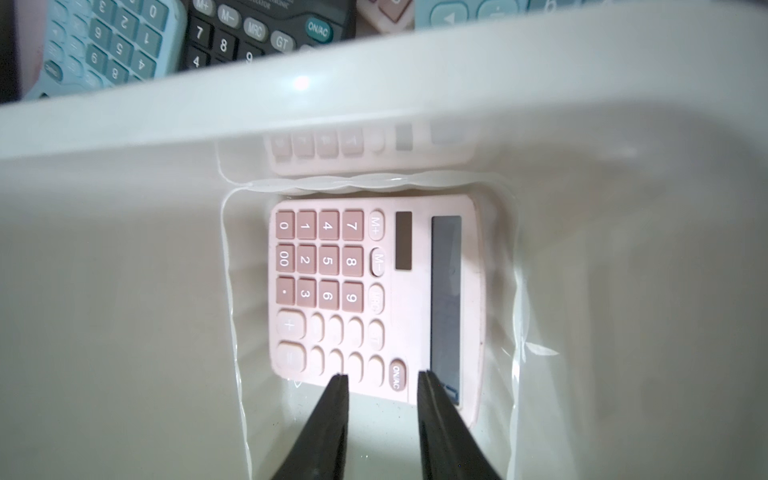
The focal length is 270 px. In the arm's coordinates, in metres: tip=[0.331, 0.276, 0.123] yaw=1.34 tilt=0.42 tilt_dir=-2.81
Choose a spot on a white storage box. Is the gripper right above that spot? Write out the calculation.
White storage box: pixel (129, 252)
Going straight down, the gripper lands at: (409, 311)
Gap right in the picture: about -0.124 m
Gap up in the picture: about 0.039 m
Picture right, in the arm's axes = (cos(yaw), sin(yaw)) = (cos(1.34), sin(1.34)) = (0.229, 0.973)
Picture up, in the arm's axes = (-sin(yaw), cos(yaw)) = (-0.973, 0.229)
Move = gap right * picture right + gap up * picture up = -0.124 * (0.229, 0.973) + 0.039 * (-0.973, 0.229) = (-0.066, -0.112) m
Goal = tip + move = (0.331, 0.276) + (-0.066, -0.112) = (0.265, 0.164) m
Distance to move = sqrt((-0.066)^2 + (-0.112)^2) = 0.130 m
Lined up (within 0.02 m)? 0.130 >= 0.02, so no
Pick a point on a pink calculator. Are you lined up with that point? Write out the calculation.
Pink calculator: pixel (377, 272)
Going straight down, the gripper lands at: (409, 311)
Gap right in the picture: about -0.020 m
Gap up in the picture: about 0.021 m
Picture right, in the arm's axes = (cos(yaw), sin(yaw)) = (cos(1.34), sin(1.34)) = (0.229, 0.973)
Picture up, in the arm's axes = (-sin(yaw), cos(yaw)) = (-0.973, 0.229)
Move = gap right * picture right + gap up * picture up = -0.020 * (0.229, 0.973) + 0.021 * (-0.973, 0.229) = (-0.025, -0.015) m
Goal = tip + move = (0.331, 0.276) + (-0.025, -0.015) = (0.306, 0.261) m
Distance to move = sqrt((-0.025)^2 + (-0.015)^2) = 0.029 m
Lined up (within 0.02 m)? 0.029 >= 0.02, so no
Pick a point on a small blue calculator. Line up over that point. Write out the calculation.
Small blue calculator: pixel (113, 42)
Going straight down, the gripper lands at: (409, 311)
Gap right in the picture: about -0.215 m
Gap up in the picture: about 0.166 m
Picture right, in the arm's axes = (cos(yaw), sin(yaw)) = (cos(1.34), sin(1.34)) = (0.229, 0.973)
Picture up, in the arm's axes = (-sin(yaw), cos(yaw)) = (-0.973, 0.229)
Move = gap right * picture right + gap up * picture up = -0.215 * (0.229, 0.973) + 0.166 * (-0.973, 0.229) = (-0.211, -0.171) m
Goal = tip + move = (0.331, 0.276) + (-0.211, -0.171) = (0.120, 0.105) m
Distance to move = sqrt((-0.211)^2 + (-0.171)^2) = 0.272 m
Lined up before the move (within 0.02 m)? 0.272 >= 0.02, so no
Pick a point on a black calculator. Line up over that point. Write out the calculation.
Black calculator: pixel (244, 31)
Going straight down, the gripper lands at: (409, 311)
Gap right in the picture: about -0.113 m
Gap up in the picture: about 0.166 m
Picture right, in the arm's axes = (cos(yaw), sin(yaw)) = (cos(1.34), sin(1.34)) = (0.229, 0.973)
Picture up, in the arm's axes = (-sin(yaw), cos(yaw)) = (-0.973, 0.229)
Move = gap right * picture right + gap up * picture up = -0.113 * (0.229, 0.973) + 0.166 * (-0.973, 0.229) = (-0.187, -0.072) m
Goal = tip + move = (0.331, 0.276) + (-0.187, -0.072) = (0.144, 0.204) m
Distance to move = sqrt((-0.187)^2 + (-0.072)^2) = 0.200 m
Lined up before the move (within 0.02 m)? 0.200 >= 0.02, so no
